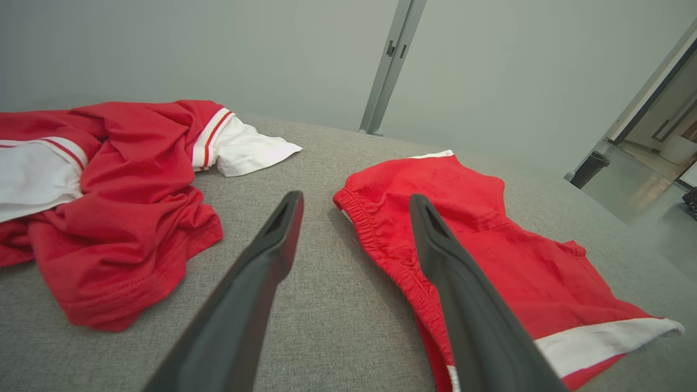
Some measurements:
Camera-to-point at (561,86) range?
84.0 centimetres
Report the depth difference of the point at (328,329) with respect to the point at (60,300).
5.8 centimetres
what is distance of the point at (605,70) to the camera
82.5 centimetres
depth check: the point at (118,272) vs the point at (127,56), which is farther
the point at (127,56)
Guess how far the point at (371,156) is from the lens.
40.1 centimetres
